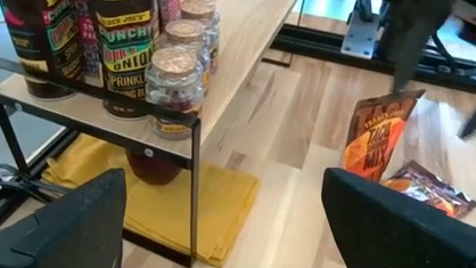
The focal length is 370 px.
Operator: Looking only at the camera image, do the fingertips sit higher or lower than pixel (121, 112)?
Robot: lower
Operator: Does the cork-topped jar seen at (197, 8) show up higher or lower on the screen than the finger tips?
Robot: higher
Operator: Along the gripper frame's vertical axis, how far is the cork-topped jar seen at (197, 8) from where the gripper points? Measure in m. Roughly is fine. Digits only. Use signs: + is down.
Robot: -0.04
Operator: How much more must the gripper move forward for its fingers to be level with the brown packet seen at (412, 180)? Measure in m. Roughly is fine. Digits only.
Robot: 0.28
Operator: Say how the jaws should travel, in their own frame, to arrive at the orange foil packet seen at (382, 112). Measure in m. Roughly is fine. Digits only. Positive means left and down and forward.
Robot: [-0.18, +0.05, +0.25]
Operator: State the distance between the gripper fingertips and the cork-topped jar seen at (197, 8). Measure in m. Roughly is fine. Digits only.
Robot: 0.23
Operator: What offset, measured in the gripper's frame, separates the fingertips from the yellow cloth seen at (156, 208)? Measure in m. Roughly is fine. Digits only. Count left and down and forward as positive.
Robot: [+0.04, +0.16, +0.25]
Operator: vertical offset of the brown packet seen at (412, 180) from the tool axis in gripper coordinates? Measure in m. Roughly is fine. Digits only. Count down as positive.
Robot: +0.15
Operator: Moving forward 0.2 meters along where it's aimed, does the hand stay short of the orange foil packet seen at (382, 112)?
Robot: yes
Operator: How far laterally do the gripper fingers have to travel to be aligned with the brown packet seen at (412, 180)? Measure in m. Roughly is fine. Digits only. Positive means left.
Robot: -0.25
